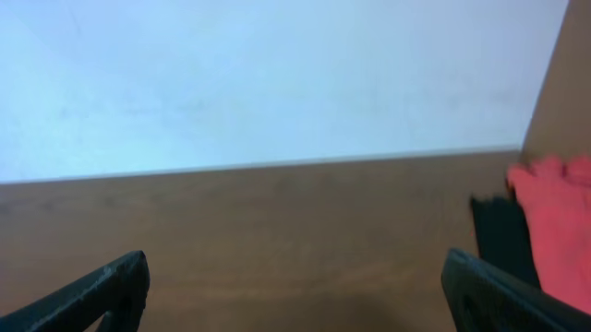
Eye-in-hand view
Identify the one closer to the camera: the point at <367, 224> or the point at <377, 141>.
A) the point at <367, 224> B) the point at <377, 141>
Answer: A)
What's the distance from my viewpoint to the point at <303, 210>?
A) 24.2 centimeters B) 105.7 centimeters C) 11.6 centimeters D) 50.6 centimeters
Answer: D)
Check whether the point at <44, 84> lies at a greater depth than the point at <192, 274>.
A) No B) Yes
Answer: B)
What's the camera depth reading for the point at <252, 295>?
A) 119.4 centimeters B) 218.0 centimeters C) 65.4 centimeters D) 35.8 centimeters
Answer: D)
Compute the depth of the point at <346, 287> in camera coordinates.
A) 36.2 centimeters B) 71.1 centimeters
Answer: A)
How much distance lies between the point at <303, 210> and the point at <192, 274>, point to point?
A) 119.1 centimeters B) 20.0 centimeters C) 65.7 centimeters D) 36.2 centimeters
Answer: B)
